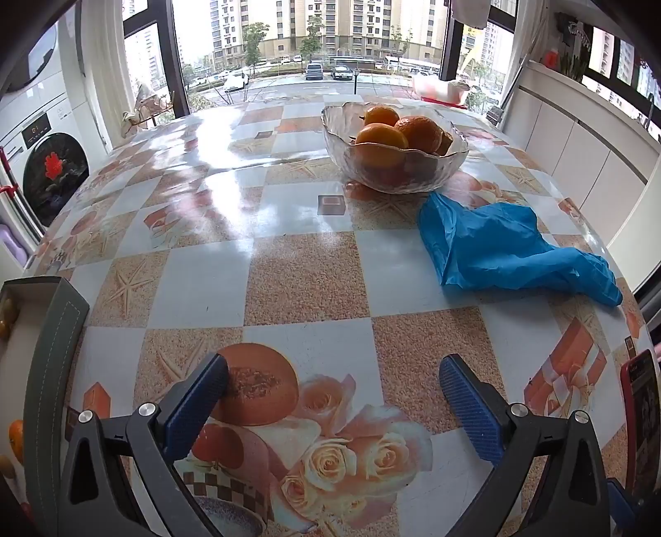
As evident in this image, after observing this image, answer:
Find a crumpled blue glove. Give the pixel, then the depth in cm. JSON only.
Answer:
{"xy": [504, 248], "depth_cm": 14.3}

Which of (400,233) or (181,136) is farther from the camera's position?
(181,136)

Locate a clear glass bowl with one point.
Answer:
(397, 176)

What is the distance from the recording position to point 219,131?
292 millimetres

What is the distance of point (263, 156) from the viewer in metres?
0.23

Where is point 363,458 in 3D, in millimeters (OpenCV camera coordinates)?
(13, 74, 89)

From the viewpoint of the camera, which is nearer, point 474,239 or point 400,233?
point 474,239

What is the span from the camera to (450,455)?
8.6 cm

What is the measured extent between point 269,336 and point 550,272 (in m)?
0.18

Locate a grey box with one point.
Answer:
(54, 331)

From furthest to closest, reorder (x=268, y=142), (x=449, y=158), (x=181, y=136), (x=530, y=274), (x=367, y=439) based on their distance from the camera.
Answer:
1. (x=181, y=136)
2. (x=268, y=142)
3. (x=449, y=158)
4. (x=530, y=274)
5. (x=367, y=439)

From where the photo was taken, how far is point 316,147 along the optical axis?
0.24 metres

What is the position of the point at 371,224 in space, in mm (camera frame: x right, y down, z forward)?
(26, -40, 170)

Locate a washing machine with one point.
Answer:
(41, 165)

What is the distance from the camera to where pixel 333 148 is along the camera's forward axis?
17.7cm

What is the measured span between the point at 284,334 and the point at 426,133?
0.17 meters

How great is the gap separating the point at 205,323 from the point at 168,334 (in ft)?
0.08

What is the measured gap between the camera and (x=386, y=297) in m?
0.14

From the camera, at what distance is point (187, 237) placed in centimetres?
16.4

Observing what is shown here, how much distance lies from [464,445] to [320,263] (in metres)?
0.12

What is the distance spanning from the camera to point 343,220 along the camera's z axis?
172 mm
